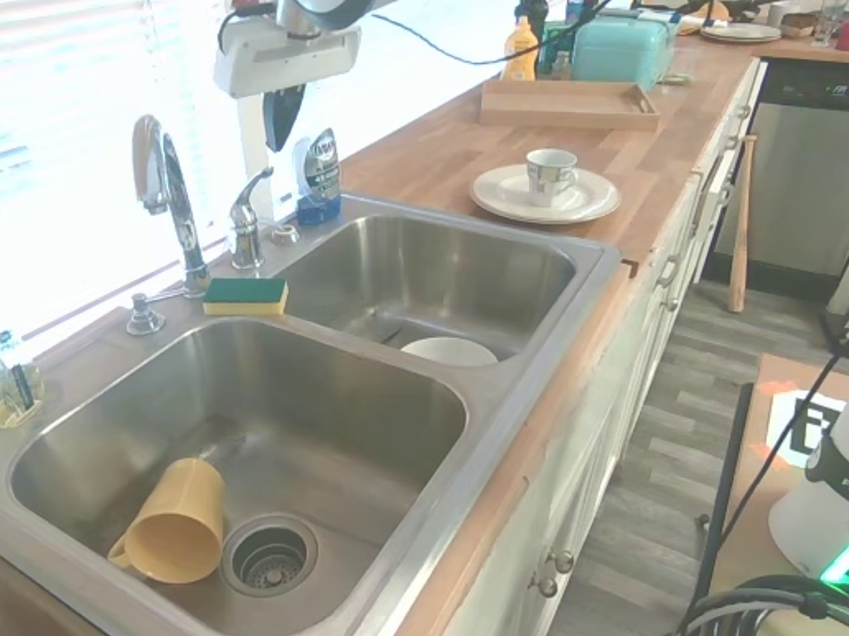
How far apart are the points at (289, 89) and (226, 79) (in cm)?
10.3
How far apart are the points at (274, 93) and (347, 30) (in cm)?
11.5
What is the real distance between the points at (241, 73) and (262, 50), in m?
0.036
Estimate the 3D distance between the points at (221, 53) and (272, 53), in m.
0.060
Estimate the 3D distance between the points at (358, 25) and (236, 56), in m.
0.174
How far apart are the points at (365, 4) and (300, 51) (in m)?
0.203
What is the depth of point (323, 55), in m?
0.791
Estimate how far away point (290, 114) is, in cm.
82.8
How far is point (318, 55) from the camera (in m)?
0.785
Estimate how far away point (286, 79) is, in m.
0.773
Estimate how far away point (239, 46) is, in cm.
69.6
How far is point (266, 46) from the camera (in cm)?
72.4
